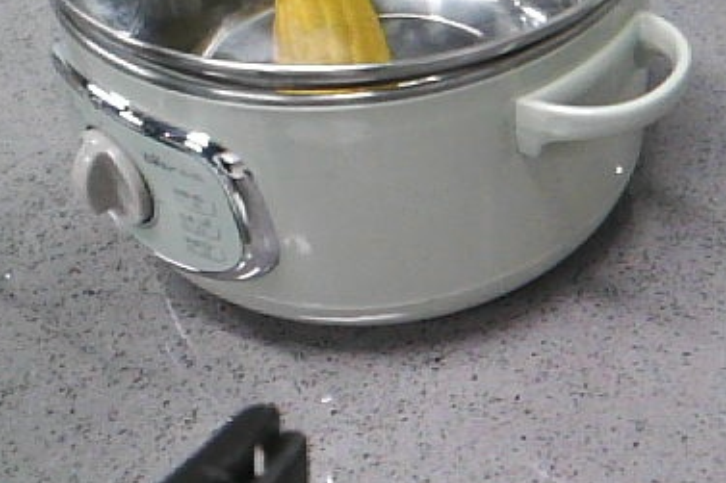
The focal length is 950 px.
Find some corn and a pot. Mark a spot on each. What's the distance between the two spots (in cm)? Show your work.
Corn: pixel (328, 25), depth ≈ 40.1 cm
Pot: pixel (405, 189), depth ≈ 32.9 cm
Offset in the image plane ≈ 8.1 cm
Depth offset = 40.1 − 32.9 = 7.2 cm
Total distance = √(offset in the image plane² + depth offset²) = √(8.1² + 7.2²) = 10.8 cm
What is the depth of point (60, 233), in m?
0.452
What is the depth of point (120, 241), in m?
0.448
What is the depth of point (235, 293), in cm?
37.1
